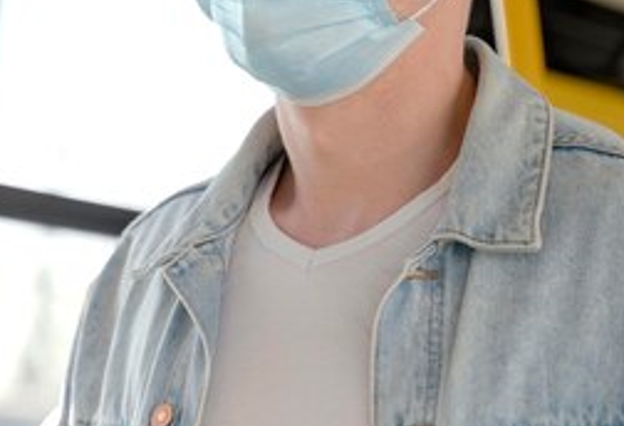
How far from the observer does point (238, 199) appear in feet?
5.88

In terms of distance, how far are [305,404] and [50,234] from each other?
2344mm

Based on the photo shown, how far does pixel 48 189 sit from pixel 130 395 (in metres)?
2.15

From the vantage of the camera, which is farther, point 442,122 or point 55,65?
point 55,65

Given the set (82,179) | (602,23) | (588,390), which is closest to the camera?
(588,390)

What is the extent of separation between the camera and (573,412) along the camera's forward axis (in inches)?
59.3

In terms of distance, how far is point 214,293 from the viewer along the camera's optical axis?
170 centimetres

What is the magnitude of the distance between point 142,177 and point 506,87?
2.47 metres

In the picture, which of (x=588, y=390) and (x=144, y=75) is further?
(x=144, y=75)

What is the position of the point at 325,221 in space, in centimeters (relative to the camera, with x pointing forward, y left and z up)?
(173, -1, -1)

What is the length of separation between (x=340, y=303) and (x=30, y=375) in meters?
2.46

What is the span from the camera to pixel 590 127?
1.68 m

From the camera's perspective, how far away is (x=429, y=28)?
1789mm

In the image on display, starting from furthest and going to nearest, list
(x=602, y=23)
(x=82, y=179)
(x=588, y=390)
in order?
(x=602, y=23)
(x=82, y=179)
(x=588, y=390)

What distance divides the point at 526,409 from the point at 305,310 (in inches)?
9.6

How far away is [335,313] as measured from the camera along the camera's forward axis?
5.36 ft

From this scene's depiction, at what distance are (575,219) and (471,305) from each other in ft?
0.40

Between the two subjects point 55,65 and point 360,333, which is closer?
point 360,333

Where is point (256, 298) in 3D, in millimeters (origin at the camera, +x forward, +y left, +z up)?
(1698, 51, -79)

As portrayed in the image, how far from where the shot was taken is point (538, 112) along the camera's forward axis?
1.67 meters

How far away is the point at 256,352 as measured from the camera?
5.43 ft

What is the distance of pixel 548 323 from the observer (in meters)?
1.54

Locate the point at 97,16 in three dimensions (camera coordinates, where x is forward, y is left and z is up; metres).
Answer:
(4.08, 0.47, 0.44)
